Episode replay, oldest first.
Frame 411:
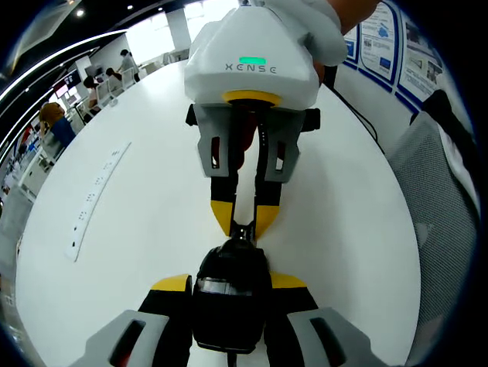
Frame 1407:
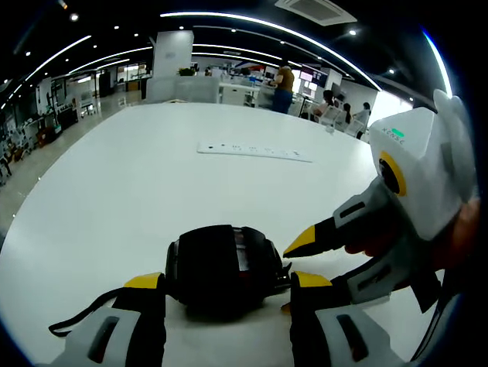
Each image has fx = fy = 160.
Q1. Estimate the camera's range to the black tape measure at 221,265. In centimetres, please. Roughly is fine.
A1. 8

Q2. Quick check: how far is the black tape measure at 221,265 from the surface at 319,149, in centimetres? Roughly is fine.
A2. 55

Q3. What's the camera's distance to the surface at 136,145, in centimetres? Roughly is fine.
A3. 34

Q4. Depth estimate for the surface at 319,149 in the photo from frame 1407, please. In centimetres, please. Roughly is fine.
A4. 53

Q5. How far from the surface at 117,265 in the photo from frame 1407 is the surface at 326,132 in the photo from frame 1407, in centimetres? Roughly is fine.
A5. 101

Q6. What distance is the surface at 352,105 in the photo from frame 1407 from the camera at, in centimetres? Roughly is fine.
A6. 462

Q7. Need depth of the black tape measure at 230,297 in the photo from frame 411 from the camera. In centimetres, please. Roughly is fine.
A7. 7

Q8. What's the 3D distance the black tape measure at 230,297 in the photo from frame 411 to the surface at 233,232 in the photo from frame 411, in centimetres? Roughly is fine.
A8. 10

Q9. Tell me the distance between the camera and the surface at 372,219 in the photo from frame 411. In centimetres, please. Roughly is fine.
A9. 17

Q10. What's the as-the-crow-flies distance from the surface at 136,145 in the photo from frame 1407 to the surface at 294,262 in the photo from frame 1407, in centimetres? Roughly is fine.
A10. 41

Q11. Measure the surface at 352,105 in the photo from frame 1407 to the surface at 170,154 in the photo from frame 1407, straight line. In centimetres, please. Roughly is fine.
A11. 665

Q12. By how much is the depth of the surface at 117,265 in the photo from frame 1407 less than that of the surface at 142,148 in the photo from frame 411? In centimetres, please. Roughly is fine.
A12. 17

